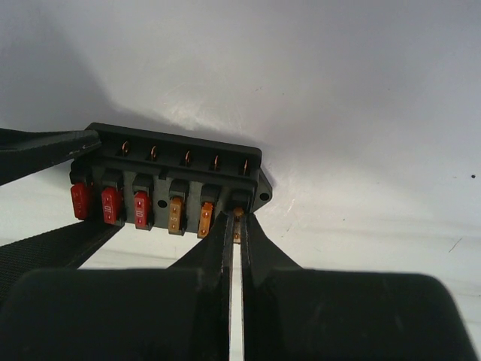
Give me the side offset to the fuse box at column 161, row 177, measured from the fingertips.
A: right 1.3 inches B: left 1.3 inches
B: left 1.3 inches
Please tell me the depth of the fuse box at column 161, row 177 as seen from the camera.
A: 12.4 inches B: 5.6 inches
B: 5.6 inches
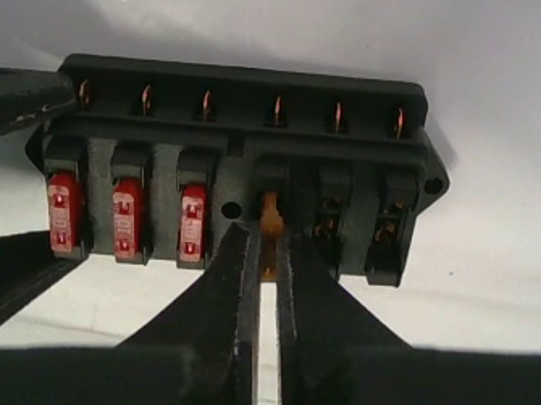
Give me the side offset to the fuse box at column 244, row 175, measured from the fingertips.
left 0.1 inches
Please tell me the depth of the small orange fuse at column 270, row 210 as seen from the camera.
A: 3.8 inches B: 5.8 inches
B: 5.8 inches
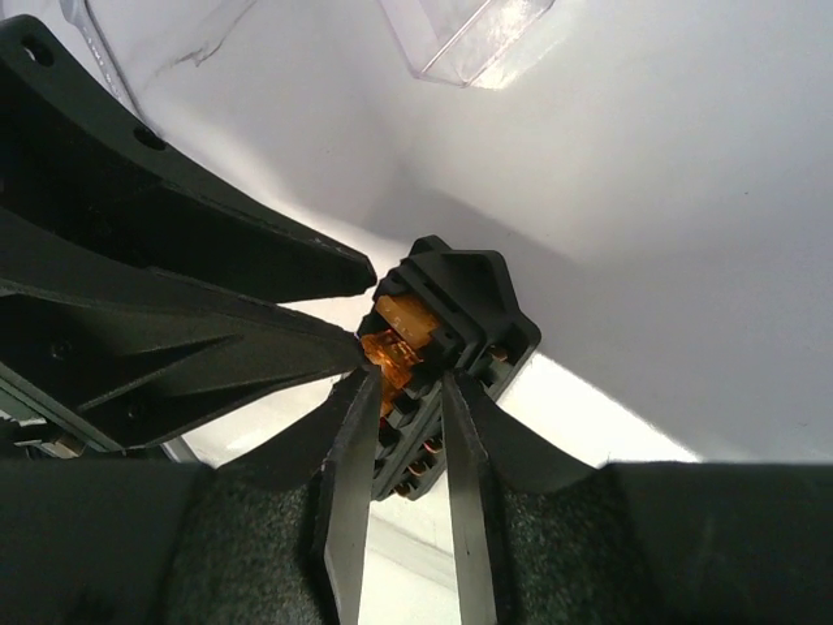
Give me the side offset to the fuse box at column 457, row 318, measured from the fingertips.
right 0.6 inches
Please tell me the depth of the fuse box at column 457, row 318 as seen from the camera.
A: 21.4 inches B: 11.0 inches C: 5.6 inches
C: 5.6 inches
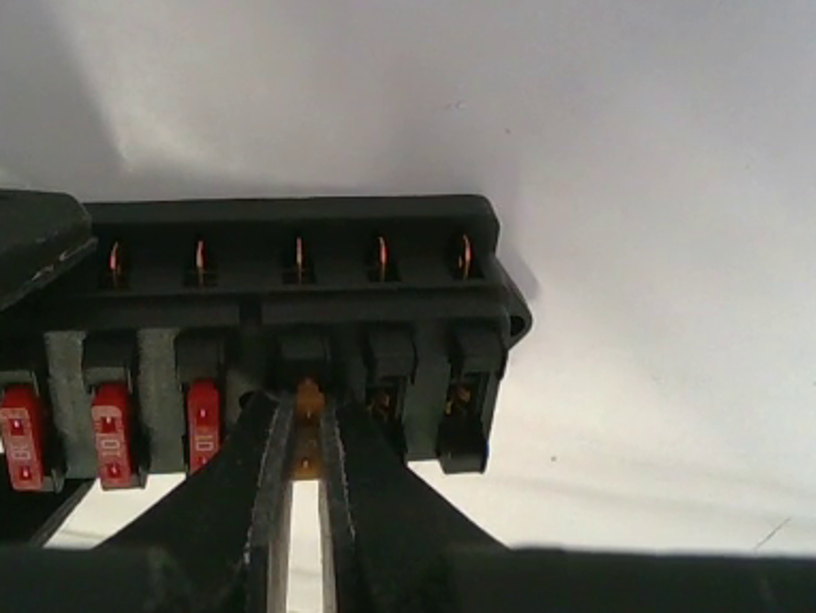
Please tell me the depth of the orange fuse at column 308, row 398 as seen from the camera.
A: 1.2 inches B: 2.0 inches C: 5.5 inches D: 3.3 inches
C: 5.5 inches
